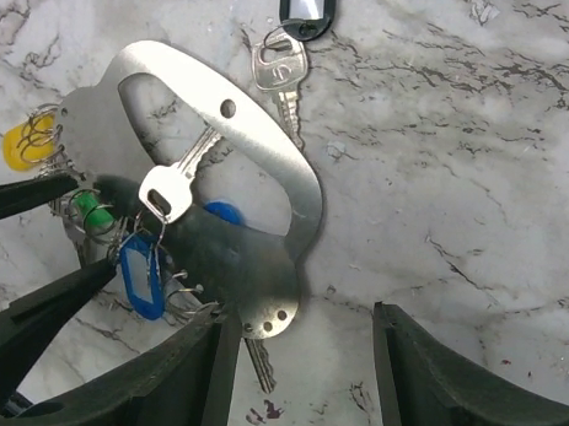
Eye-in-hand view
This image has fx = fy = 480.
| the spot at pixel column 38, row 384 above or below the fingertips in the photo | below |
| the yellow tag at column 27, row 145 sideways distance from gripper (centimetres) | left 15 |
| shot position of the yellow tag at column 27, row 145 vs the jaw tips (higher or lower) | higher |
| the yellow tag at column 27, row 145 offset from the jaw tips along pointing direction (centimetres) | 13 |
